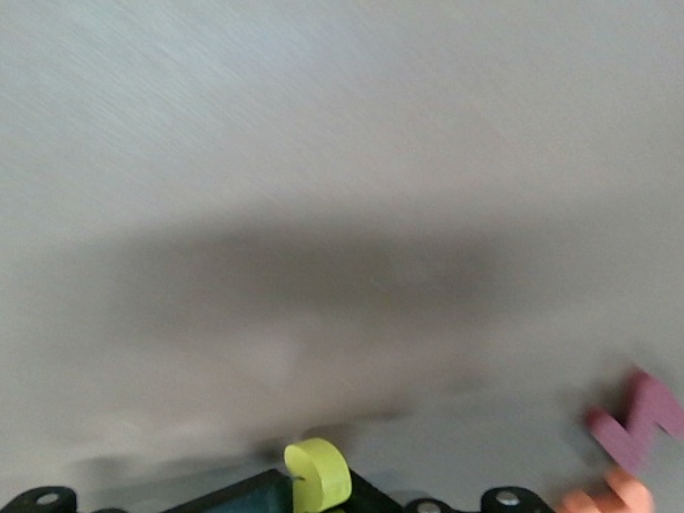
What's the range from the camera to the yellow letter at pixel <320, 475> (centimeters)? 12.2 cm
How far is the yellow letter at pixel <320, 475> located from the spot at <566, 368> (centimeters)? 7.9 cm
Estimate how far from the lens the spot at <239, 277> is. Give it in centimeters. 13.4 cm
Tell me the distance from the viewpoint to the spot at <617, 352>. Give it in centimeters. 14.9 cm
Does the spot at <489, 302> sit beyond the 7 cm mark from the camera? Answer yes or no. yes
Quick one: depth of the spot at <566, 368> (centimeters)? 14.8 cm
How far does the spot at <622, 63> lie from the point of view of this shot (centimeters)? 13.3 cm
